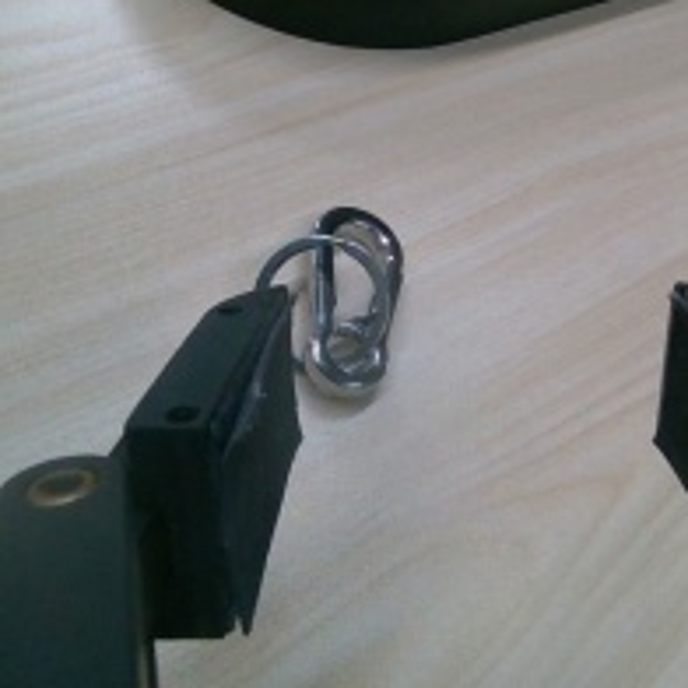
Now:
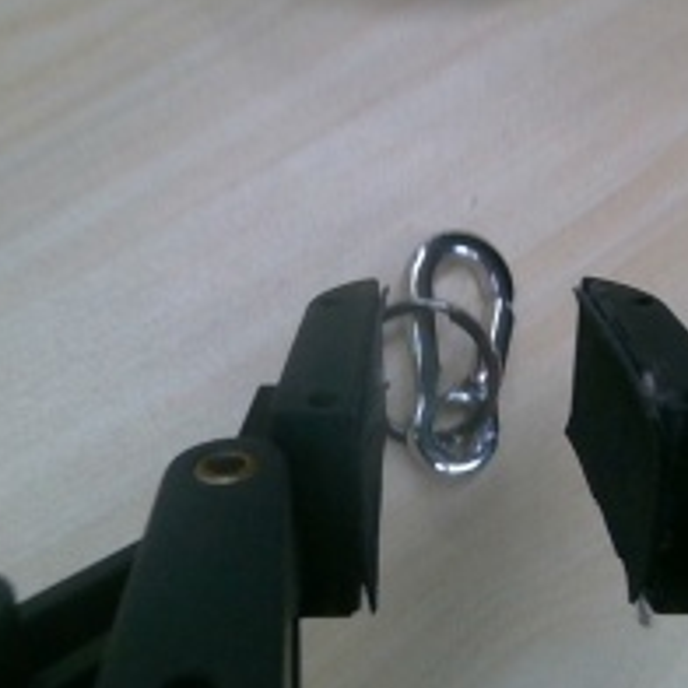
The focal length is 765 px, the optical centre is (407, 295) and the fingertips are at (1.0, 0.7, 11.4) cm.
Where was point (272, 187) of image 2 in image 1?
[201, 172]
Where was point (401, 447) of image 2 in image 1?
[303, 376]
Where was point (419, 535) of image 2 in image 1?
[318, 450]
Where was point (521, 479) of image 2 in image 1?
[413, 412]
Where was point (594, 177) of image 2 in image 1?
[473, 194]
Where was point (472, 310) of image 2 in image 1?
[369, 253]
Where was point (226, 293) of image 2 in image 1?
[144, 245]
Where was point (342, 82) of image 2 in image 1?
[267, 109]
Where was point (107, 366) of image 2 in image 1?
[29, 287]
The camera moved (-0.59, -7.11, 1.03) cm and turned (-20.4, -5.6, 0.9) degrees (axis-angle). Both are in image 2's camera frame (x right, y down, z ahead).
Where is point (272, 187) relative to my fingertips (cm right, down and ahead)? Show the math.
In image 1: (201, 172)
Lens distortion: small
With the camera's turn undone = (201, 172) rotated by (20.4, 5.6, -0.9) degrees = (254, -128)
Parallax in y = -128 − 187 = -315 px
Pixels from centre = -128 − 295 = -423 px
Depth = (focal length × move down − pixels from centre × move ahead) / parallax = (765 × (-7.11) − (-423) × 1.03) / (-315) = (-5439.15 − (-435.69)) / (-315) = -5003.46 / (-315) = 15.9 cm
Right of the camera = (x − centre x) × depth / focal length = (272 − 407) × 15.9 / 765 = -2.8 cm
Down from the camera = (y − centre y) × depth / focal length = (187 − 295) × 15.9 / 765 = -2.2 cm
Offset = (right, down, depth) − fingertips = (-2.8, -2.2, 15.9) − (1.0, 0.7, 11.4) = (-3.8, -2.9, 4.5) cm
Would the fingertips close on that exact spot? no
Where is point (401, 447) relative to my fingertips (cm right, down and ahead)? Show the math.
In image 1: (303, 376)
Lens distortion: small
With the camera's turn undone = (303, 376) rotated by (20.4, 5.6, -0.9) degrees = (377, 101)
Parallax in y = 101 − 447 = -346 px
Pixels from centre = 101 − 295 = -194 px
Depth = (focal length × move down − pixels from centre × move ahead) / parallax = (765 × (-7.11) − (-194) × 1.03) / (-346) = (-5439.15 − (-199.82)) / (-346) = -5239.33 / (-346) = 15.1 cm
Right of the camera = (x − centre x) × depth / focal length = (401 − 407) × 15.1 / 765 = -0.1 cm
Down from the camera = (y − centre y) × depth / focal length = (447 − 295) × 15.1 / 765 = 3.0 cm
Offset = (right, down, depth) − fingertips = (-0.1, 3.0, 15.1) − (1.0, 0.7, 11.4) = (-1.1, 2.3, 3.7) cm
Would the fingertips close on that exact spot? no
